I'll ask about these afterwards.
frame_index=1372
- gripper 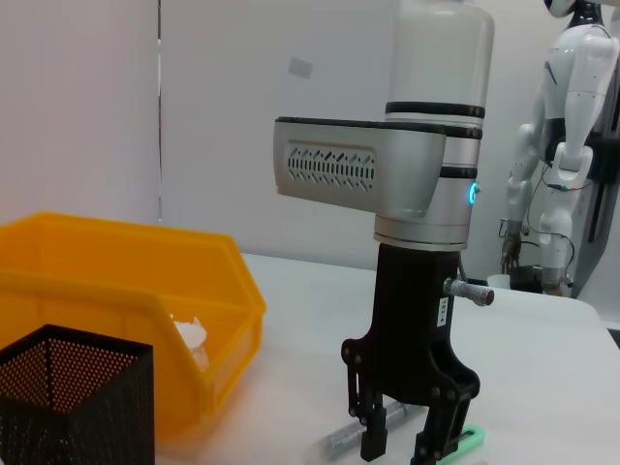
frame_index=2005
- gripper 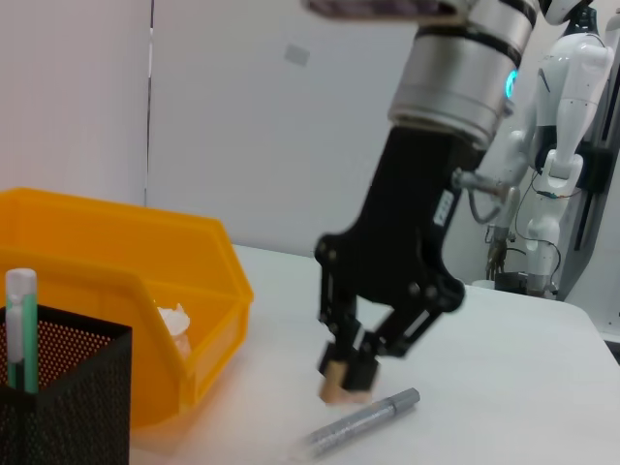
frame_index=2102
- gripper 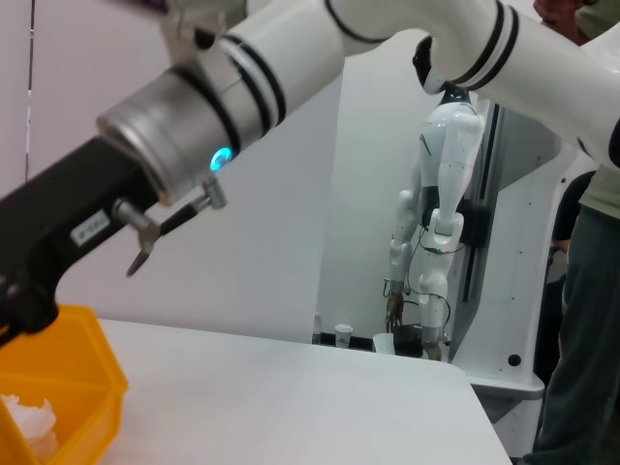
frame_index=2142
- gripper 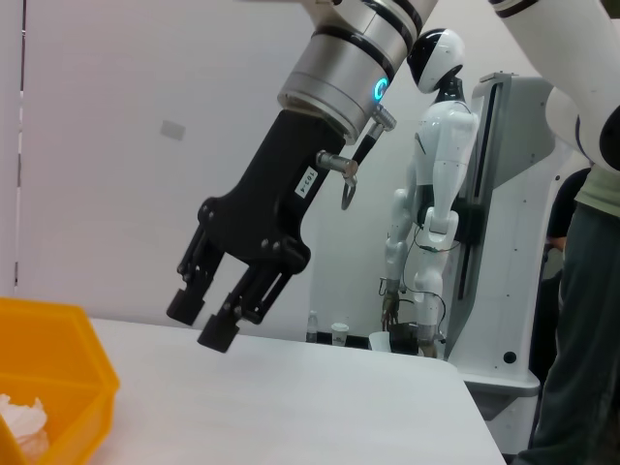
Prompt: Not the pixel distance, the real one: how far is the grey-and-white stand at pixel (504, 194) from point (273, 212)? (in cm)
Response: 172.9 cm

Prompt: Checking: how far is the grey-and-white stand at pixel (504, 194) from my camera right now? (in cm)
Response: 197.0 cm

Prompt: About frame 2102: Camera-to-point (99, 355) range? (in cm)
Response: 46.4 cm

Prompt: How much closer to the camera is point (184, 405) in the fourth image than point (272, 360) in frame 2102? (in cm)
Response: 13.3 cm

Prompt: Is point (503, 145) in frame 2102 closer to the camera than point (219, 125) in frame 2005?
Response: no

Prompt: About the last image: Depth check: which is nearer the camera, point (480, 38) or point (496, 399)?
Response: point (496, 399)

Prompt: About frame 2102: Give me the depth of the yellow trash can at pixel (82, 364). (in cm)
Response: 46.5 cm

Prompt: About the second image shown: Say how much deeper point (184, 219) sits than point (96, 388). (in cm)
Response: 20.0 cm

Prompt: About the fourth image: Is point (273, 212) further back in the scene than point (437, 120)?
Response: no

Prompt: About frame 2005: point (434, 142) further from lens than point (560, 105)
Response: no

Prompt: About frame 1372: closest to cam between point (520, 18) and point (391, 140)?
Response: point (391, 140)

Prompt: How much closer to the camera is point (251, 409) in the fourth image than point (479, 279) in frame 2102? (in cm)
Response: 144.7 cm

